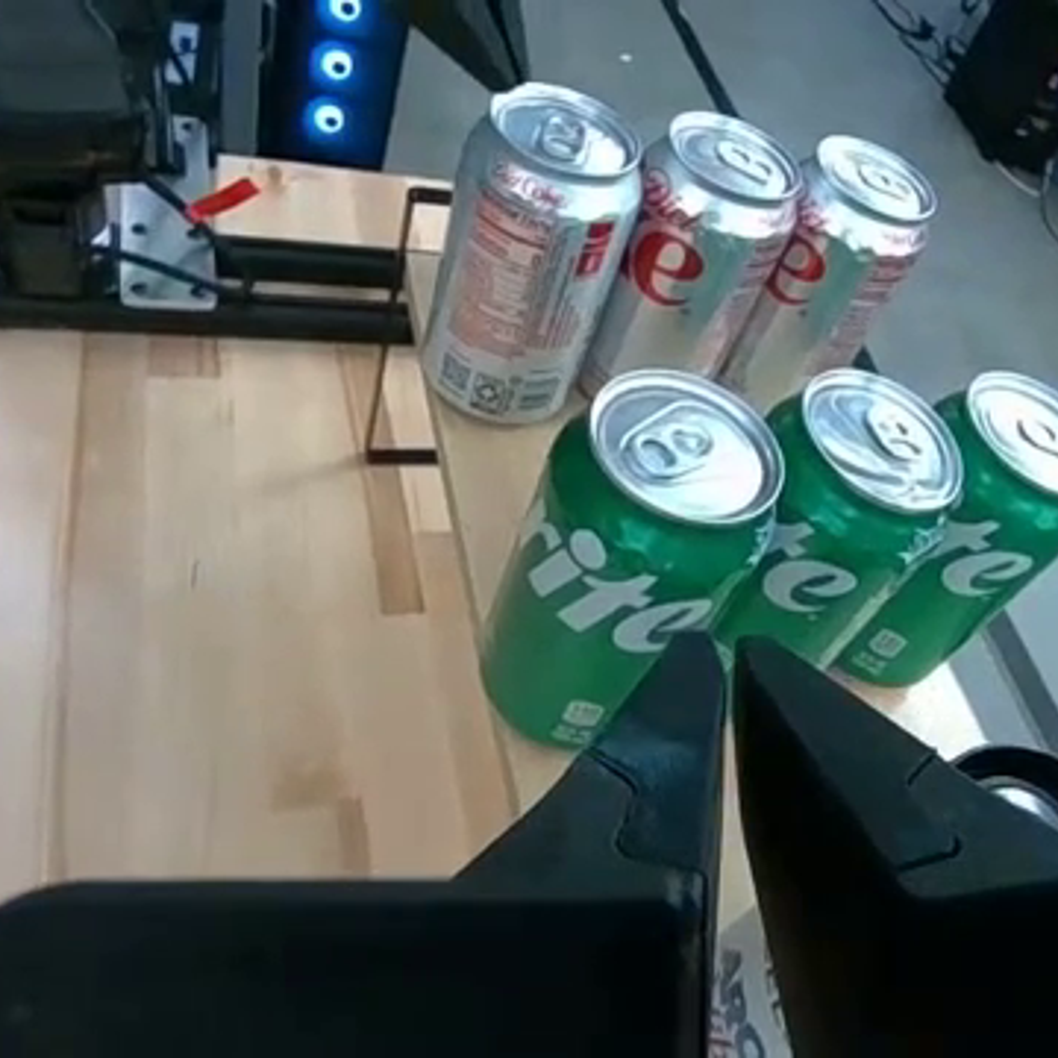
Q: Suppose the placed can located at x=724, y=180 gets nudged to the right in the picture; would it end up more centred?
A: no
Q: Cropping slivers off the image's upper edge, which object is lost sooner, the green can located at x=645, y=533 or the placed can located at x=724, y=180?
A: the placed can
